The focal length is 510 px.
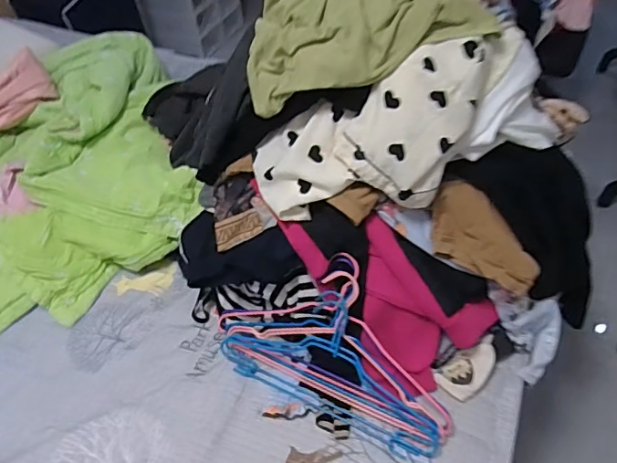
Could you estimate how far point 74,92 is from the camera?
4.219 ft

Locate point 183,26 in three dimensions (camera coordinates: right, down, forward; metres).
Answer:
(-0.578, -0.955, 2.339)

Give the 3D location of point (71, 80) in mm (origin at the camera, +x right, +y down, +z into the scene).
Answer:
(-592, -380, 1283)

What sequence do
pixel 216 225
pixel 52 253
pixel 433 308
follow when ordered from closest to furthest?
pixel 433 308
pixel 216 225
pixel 52 253

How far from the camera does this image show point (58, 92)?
130.1 centimetres

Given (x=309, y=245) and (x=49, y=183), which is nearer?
(x=309, y=245)

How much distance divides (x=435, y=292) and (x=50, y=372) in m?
0.682

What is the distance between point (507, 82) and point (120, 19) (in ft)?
5.321

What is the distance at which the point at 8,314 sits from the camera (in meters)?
0.976

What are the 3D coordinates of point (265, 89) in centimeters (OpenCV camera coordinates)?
(-6.4, -21.2, 75.4)

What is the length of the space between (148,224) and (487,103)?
2.241ft

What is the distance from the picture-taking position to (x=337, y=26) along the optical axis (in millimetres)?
673

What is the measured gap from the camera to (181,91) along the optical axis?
1211 mm

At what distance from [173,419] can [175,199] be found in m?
0.414

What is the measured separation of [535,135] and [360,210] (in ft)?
0.953

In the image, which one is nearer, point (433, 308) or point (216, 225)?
point (433, 308)

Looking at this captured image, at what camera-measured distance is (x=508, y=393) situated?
867 mm

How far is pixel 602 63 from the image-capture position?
91.64 inches

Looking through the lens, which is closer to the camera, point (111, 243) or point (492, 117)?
point (492, 117)

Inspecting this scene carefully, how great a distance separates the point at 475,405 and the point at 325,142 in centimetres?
48.8

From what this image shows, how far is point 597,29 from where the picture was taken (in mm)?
2304

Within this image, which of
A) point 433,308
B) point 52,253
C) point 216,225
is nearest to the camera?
point 433,308

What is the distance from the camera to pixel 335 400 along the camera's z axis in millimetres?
852
